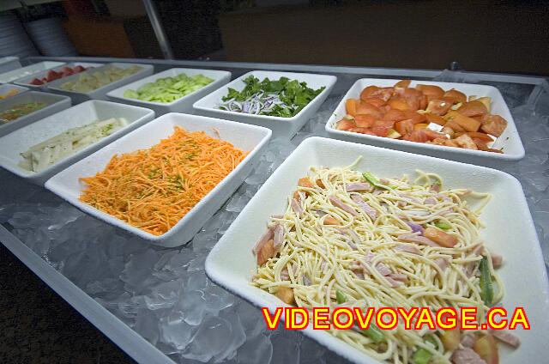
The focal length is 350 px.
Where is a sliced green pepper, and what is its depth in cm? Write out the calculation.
Location: (486, 282)
Edge pixels: (483, 257), (488, 306)
Size in the image = √((488 − 483)² + (306 − 257)²) = 49 px
Real size ≈ 4.4 cm
Depth = focal length × real size ÷ size in the image = 350 × 4.4 ÷ 49 = 31.4 cm
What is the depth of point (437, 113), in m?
0.49
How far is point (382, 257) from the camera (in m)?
0.33
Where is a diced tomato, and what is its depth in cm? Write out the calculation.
Location: (463, 121)
Edge pixels: (446, 114), (479, 127)
Size in the image = √((479 − 446)² + (127 − 114)²) = 35 px
Real size ≈ 4.5 cm
Depth = focal length × real size ÷ size in the image = 350 × 4.5 ÷ 35 = 45.0 cm
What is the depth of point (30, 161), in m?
0.55
